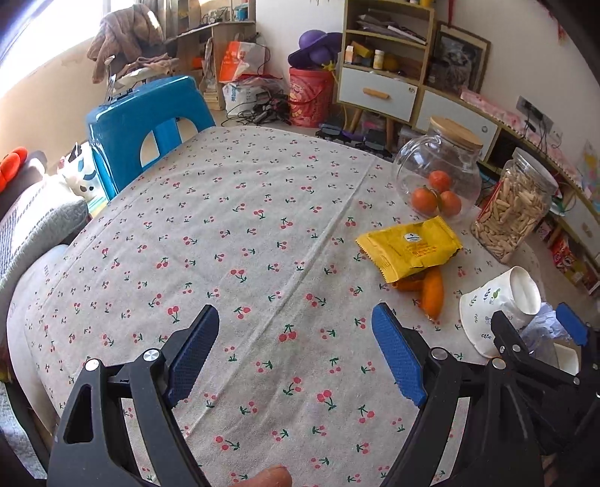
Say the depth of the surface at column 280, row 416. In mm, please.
~147 millimeters

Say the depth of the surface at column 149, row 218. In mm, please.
~274 millimeters

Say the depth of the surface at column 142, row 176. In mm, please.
~357 millimeters

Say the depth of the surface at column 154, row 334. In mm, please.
~179 millimeters

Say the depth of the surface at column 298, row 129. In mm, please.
~1165 millimeters

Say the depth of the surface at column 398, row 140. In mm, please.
~989 millimeters

